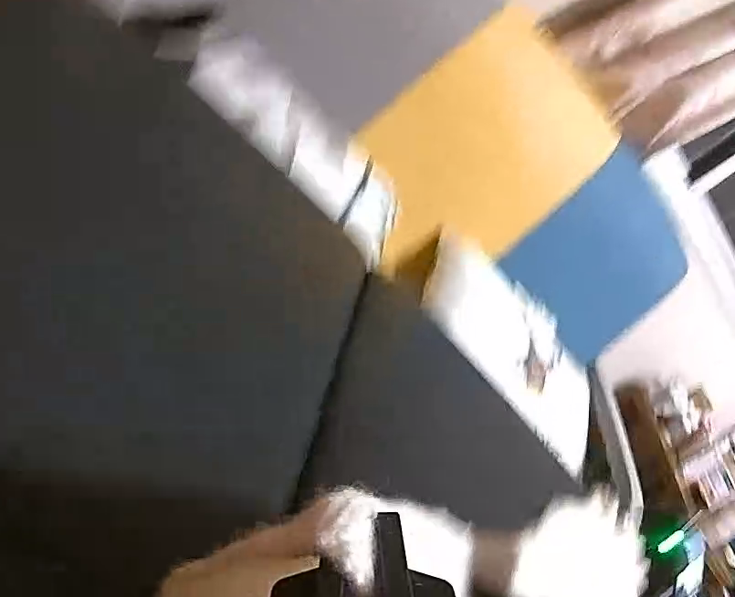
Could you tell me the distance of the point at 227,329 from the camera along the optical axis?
0.378 meters

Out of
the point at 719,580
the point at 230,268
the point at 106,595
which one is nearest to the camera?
the point at 106,595

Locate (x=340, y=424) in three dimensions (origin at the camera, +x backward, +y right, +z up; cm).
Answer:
(-40.5, -2.0, -9.3)

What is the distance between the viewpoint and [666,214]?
116.4cm

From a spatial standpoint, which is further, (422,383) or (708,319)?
(708,319)

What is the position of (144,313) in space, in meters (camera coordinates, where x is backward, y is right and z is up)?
(-0.329, -0.137, -0.007)

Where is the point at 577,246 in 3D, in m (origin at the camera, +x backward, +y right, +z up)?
(-1.149, 0.449, 0.121)

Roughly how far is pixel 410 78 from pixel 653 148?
58.2cm

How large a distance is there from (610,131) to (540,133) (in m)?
0.171

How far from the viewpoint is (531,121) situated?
1.053m

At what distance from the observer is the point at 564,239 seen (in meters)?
1.143

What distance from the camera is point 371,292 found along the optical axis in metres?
0.578

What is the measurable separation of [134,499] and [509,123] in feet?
3.272

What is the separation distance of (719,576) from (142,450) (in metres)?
1.776

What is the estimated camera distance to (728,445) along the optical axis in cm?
145.9

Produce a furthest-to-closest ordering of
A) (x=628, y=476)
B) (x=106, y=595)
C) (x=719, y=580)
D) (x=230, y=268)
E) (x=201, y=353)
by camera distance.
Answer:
(x=719, y=580) → (x=628, y=476) → (x=230, y=268) → (x=201, y=353) → (x=106, y=595)

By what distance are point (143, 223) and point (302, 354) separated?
154mm

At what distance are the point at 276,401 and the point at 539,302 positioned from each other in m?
0.933

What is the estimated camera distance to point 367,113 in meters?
1.032

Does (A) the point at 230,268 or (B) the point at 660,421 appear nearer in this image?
(A) the point at 230,268

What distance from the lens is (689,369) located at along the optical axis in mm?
1565

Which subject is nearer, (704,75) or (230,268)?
(230,268)

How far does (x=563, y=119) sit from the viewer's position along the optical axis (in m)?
1.059
